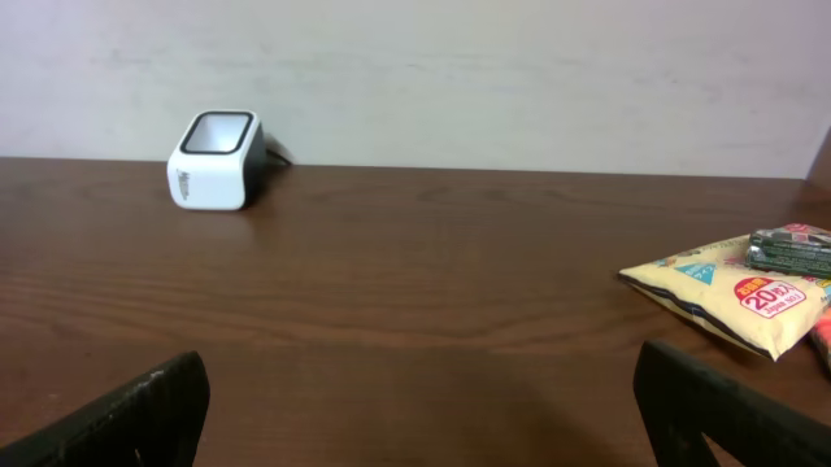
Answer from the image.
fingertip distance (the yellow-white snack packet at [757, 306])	31.5 centimetres
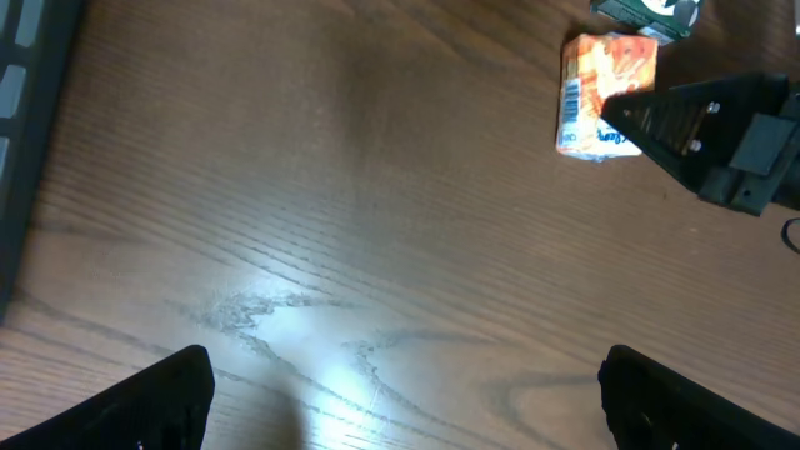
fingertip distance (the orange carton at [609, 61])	24.8 centimetres
